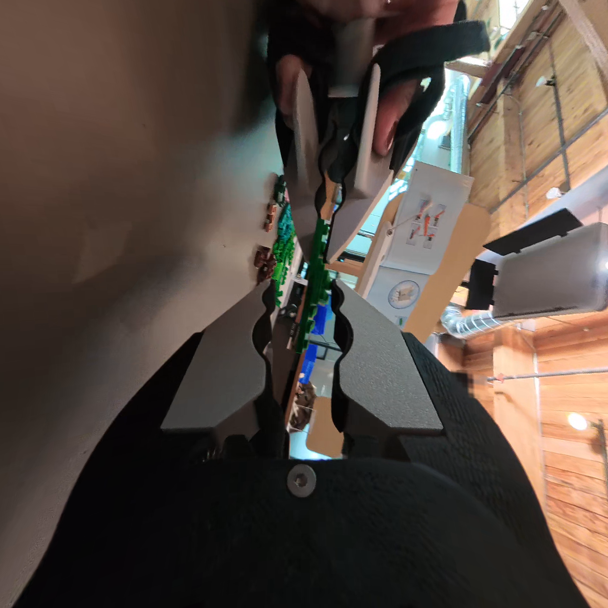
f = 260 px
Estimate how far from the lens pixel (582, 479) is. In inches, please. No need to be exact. 86 in
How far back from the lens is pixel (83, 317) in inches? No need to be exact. 3 in
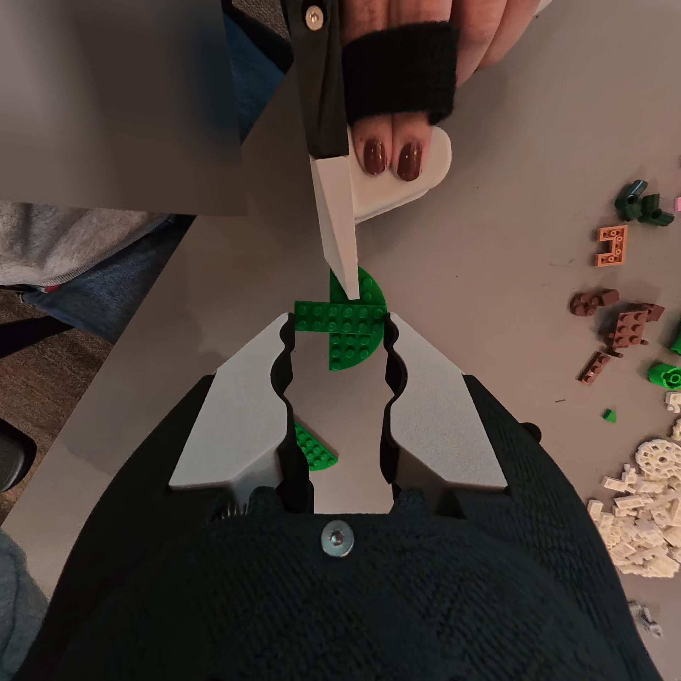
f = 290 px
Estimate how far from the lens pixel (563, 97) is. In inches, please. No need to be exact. 7 in
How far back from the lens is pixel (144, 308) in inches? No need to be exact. 8 in
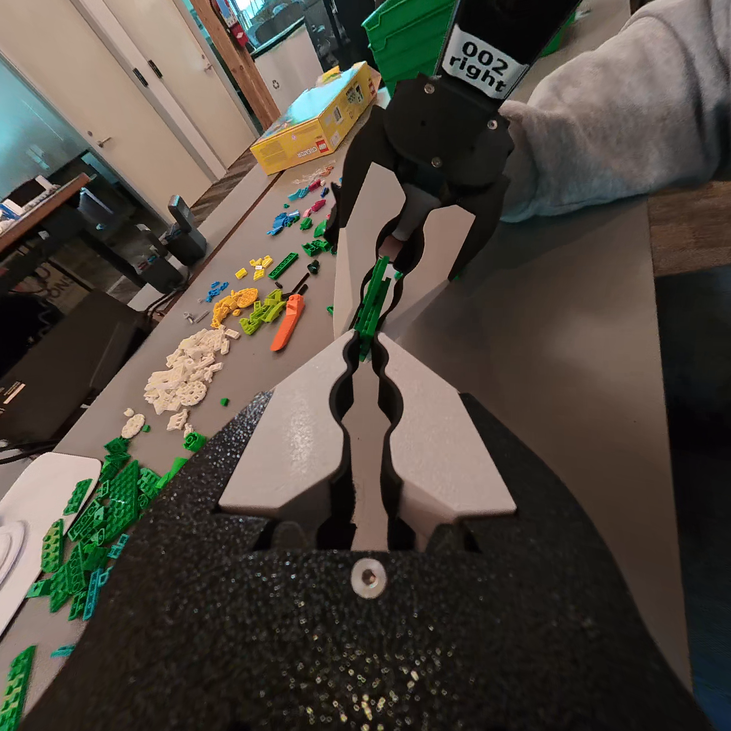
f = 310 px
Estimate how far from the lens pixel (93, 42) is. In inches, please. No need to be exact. 118 in
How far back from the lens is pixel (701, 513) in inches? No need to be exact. 9 in
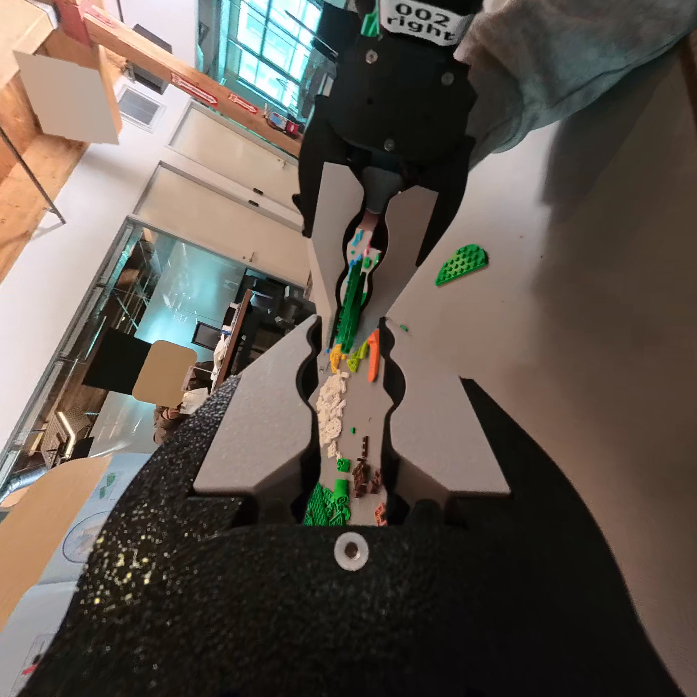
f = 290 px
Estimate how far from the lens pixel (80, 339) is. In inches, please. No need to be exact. 132 in
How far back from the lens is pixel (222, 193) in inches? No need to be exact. 169 in
